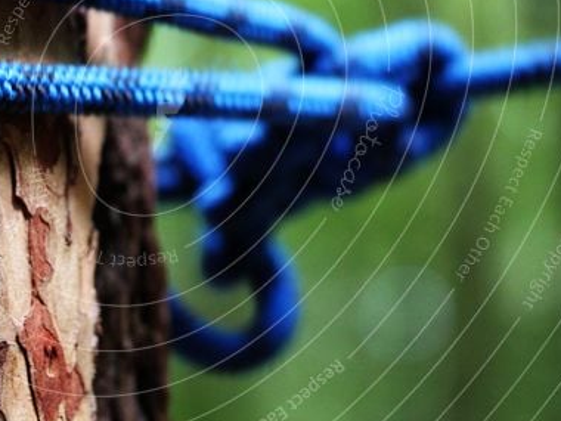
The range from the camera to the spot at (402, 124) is thirty-eight centimetres.
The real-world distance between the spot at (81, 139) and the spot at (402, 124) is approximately nine centimetres.
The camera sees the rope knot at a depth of thirty-seven centimetres.
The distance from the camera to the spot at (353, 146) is thirty-seven centimetres.
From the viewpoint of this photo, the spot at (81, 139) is thirty-three centimetres away.
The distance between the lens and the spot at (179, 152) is thirty-seven centimetres.
